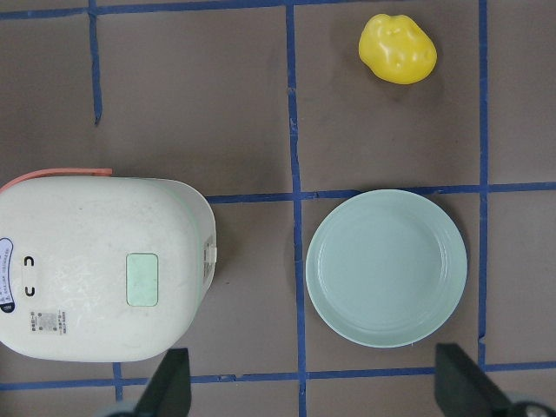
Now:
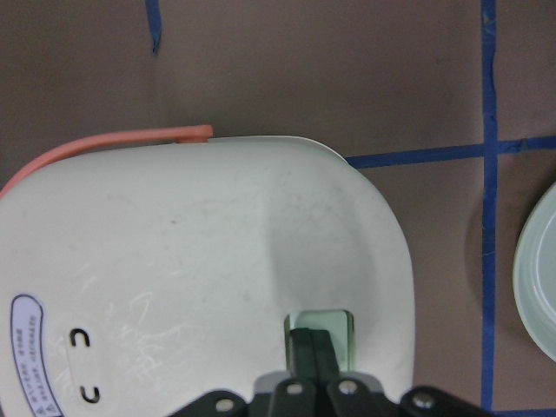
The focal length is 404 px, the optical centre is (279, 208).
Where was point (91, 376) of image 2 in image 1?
[31, 281]
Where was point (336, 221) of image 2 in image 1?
[152, 212]
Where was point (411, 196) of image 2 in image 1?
[250, 222]
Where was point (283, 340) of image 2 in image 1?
[124, 266]
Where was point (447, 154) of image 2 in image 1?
[271, 197]
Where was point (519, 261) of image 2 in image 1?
[309, 265]
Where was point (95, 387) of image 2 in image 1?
[32, 287]
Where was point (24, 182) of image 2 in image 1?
[12, 187]
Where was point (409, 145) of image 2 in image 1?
[249, 191]
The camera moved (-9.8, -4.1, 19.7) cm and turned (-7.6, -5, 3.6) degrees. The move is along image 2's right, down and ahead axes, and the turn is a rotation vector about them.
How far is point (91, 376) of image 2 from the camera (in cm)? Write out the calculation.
Match in image 1: (31, 281)
Lens distortion: small
Corrected for the turn = (31, 281) rotated by (7.6, 5, -3.6) degrees = (84, 238)
Shift in y = 238 - 376 = -138 px
Pixels from centre = 238 - 208 = 30 px
Depth = (focal length × move down - pixels from centre × move ahead) / shift = (404 × (-4.1) - 30 × 19.7) / (-138) = (-1656.4 - 591) / (-138) = -2247.4 / (-138) = 16.3 cm
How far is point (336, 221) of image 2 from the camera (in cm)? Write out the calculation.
Match in image 1: (152, 212)
Lens distortion: small
Corrected for the turn = (152, 212) rotated by (7.6, 5, -3.6) degrees = (188, 165)
Shift in x = 188 - 336 = -148 px
Pixels from centre = 188 - 279 = -91 px
Depth = (focal length × move right - pixels from centre × move ahead) / shift = (404 × (-9.8) - (-91) × 19.7) / (-148) = (-3959.2 - (-1792.7)) / (-148) = -2166.5 / (-148) = 14.6 cm
